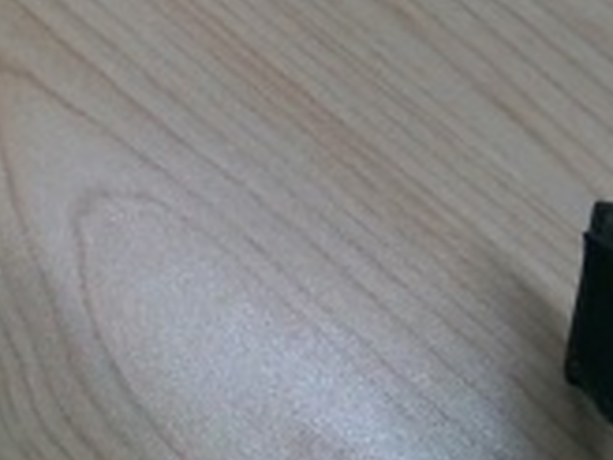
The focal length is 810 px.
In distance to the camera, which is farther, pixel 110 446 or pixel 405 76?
pixel 405 76

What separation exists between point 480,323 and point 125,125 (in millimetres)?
56

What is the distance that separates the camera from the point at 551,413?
0.107 metres

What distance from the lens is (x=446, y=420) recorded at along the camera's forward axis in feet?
0.342

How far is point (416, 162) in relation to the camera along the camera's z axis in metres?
0.121

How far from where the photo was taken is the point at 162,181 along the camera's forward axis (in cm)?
11.4

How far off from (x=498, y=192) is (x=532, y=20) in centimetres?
3.3

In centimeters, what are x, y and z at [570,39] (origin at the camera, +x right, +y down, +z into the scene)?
(4.1, -3.0, 13.5)

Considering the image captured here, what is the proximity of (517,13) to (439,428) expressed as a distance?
0.070 metres

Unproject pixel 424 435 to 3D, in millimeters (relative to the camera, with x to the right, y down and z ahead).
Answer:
(14, 25, 103)

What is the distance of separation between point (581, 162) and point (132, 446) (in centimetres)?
7.5

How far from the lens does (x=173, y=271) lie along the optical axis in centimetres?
10.8

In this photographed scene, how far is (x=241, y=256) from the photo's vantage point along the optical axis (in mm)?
110

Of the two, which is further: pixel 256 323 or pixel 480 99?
pixel 480 99

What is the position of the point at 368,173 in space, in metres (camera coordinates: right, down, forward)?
(0.008, -0.008, 0.119)

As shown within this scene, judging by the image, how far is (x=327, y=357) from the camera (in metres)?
0.106

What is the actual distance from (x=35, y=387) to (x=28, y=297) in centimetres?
1.2

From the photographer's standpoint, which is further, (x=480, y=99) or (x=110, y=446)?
(x=480, y=99)

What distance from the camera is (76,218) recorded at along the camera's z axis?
0.109 metres

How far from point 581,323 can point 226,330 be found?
42mm

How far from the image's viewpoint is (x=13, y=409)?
0.097 metres
